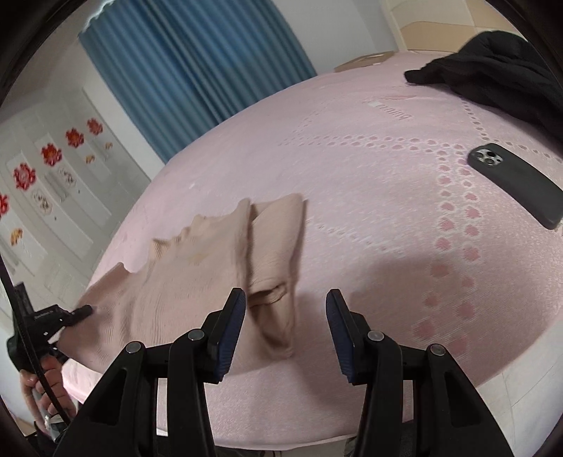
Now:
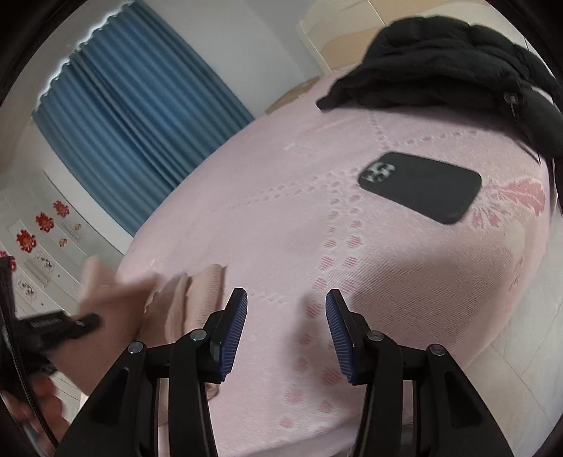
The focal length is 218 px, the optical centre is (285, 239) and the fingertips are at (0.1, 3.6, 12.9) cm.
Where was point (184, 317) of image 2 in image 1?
[250, 247]
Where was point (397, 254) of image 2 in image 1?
[511, 237]
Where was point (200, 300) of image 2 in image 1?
[276, 230]
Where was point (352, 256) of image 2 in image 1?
[472, 225]
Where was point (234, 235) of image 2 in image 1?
[316, 170]
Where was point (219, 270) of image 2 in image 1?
[301, 203]
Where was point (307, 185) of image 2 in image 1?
[407, 143]
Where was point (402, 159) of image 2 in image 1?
[508, 154]
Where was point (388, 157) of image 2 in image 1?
[494, 148]
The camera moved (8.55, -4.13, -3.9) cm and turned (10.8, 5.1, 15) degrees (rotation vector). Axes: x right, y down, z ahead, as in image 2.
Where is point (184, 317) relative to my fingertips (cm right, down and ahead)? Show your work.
Same point in image 1: (250, 247)
Lens distortion: too large to triangulate
Estimated depth ≈ 25.3 cm
Right of the camera ≈ -13.3 cm
Down from the camera ≈ 10.3 cm
Offset = (right, down, depth) - fingertips = (-13.3, 10.3, 25.3) - (0.1, 3.6, 12.9) = (-13.4, 6.7, 12.4) cm
Between the fingers? no
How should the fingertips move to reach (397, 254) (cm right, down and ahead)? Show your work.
Same point in image 1: (511, 237)
Lens distortion: too large to triangulate
Estimated depth ≈ 16.9 cm
Right of the camera ≈ 9.6 cm
Down from the camera ≈ 1.3 cm
Offset = (right, down, depth) - fingertips = (9.6, 1.3, 16.9) - (0.1, 3.6, 12.9) = (9.5, -2.3, 4.0) cm
Between the fingers? no
